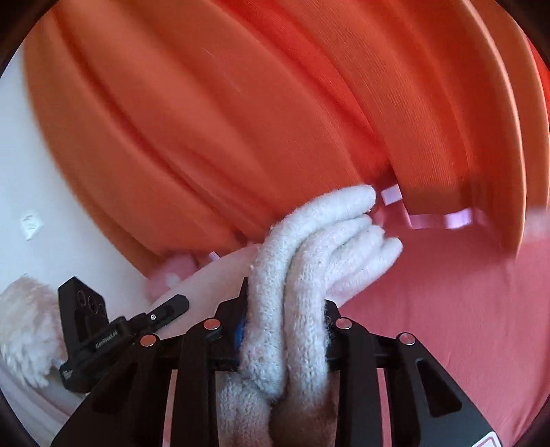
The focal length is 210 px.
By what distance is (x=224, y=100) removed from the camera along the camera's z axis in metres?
0.257

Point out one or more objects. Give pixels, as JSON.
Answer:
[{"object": "white wall", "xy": [21, 172]}]

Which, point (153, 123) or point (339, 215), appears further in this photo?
point (153, 123)

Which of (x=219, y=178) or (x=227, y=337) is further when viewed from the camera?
(x=219, y=178)

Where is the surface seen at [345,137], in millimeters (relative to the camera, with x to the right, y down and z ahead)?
(97, -126, 260)

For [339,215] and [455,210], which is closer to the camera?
[339,215]

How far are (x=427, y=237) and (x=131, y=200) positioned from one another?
567 mm

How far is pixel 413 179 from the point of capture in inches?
9.96

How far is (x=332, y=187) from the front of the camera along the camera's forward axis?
1.059ft

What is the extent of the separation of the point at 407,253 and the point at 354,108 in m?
0.213

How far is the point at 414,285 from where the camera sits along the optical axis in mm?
218

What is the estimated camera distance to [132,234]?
47.4 cm

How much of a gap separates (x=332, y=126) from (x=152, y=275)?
0.617 meters

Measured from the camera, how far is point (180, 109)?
0.266 m

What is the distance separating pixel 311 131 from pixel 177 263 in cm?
45.8

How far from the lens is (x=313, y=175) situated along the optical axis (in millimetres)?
315

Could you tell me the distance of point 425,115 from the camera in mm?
175

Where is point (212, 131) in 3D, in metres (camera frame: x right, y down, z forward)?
(-0.096, -0.150, 0.290)
